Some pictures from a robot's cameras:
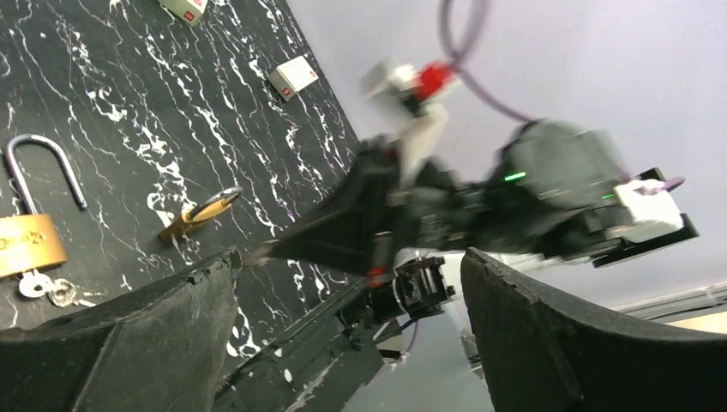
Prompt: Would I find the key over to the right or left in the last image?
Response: Left.

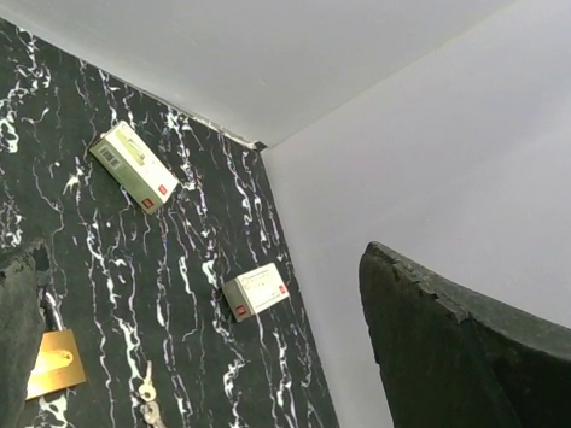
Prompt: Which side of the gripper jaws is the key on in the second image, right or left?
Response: Left.

